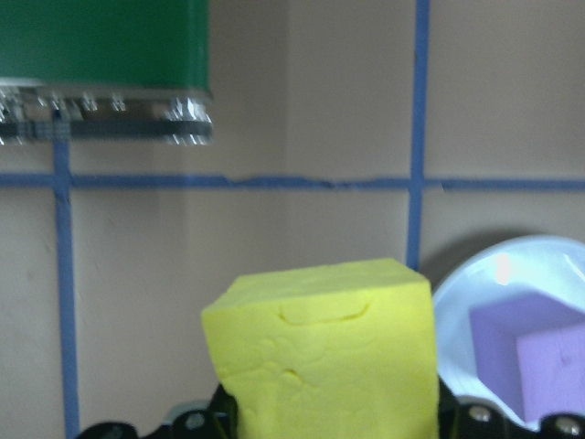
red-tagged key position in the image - no red-tagged key in view
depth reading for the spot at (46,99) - 21.9 cm
